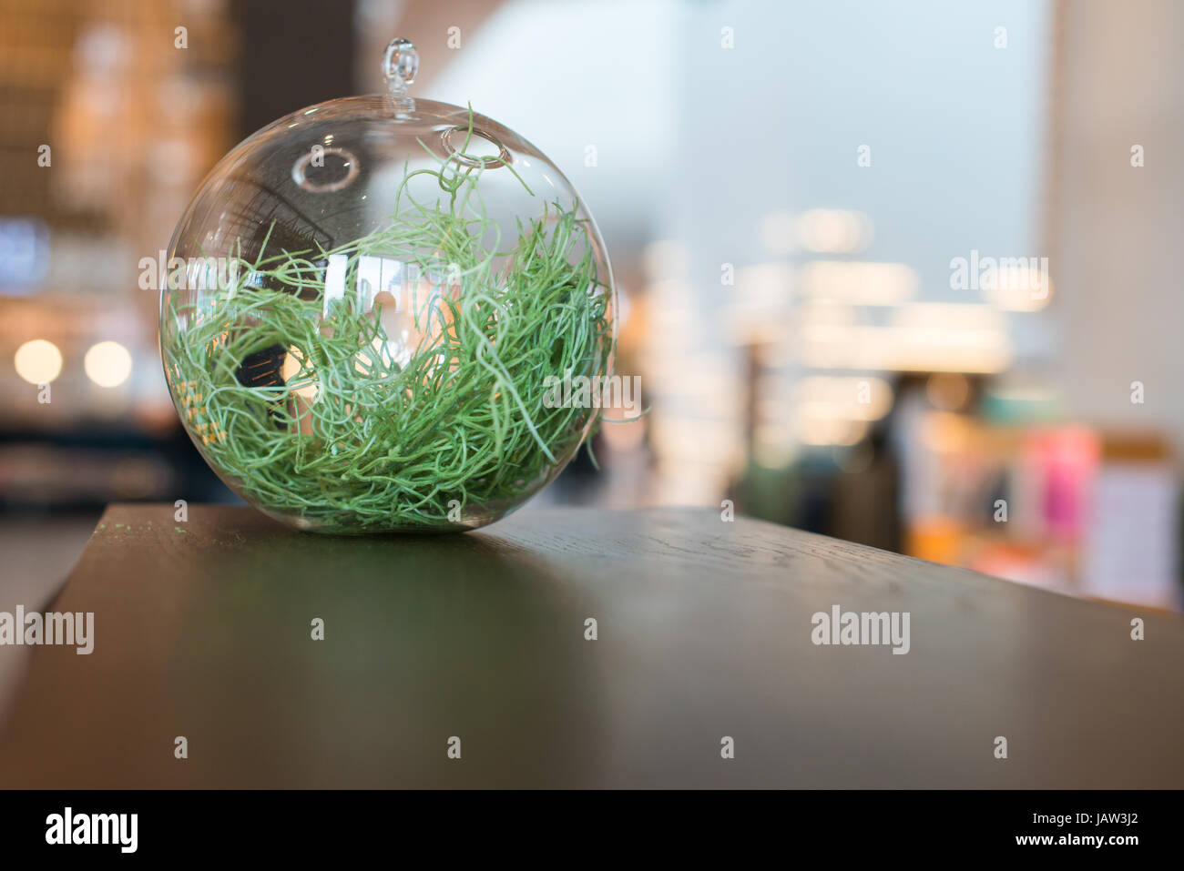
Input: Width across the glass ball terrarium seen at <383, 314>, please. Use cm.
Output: ~10.5 centimetres
